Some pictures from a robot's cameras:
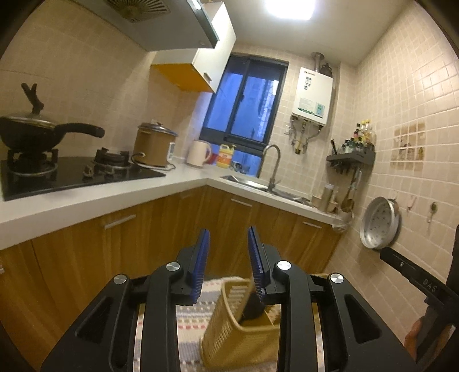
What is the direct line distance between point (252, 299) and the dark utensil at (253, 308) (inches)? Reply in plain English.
Looks like 0.5 inches.
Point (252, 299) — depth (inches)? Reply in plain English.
Around 6.7 inches.
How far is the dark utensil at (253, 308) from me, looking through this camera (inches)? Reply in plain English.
Its depth is about 6.6 inches.
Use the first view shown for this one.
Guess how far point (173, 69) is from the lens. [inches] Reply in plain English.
That's 39.2 inches.
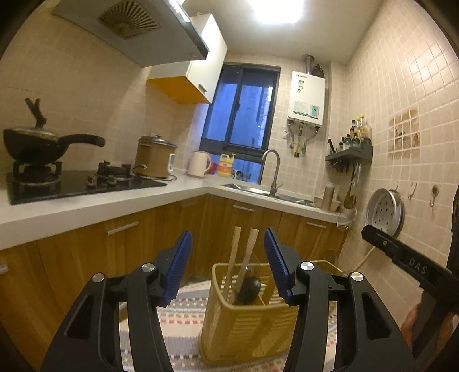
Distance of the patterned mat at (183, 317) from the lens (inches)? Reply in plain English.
9.1 inches from the camera.
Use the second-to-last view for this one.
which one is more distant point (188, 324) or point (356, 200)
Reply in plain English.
Point (356, 200) sits farther back.
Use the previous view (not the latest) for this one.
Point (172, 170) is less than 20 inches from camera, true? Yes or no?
no
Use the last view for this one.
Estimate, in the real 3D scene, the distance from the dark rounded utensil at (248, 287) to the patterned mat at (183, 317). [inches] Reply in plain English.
approx 6.0 inches
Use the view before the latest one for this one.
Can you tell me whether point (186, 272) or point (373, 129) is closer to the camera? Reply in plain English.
Point (186, 272) is closer to the camera.
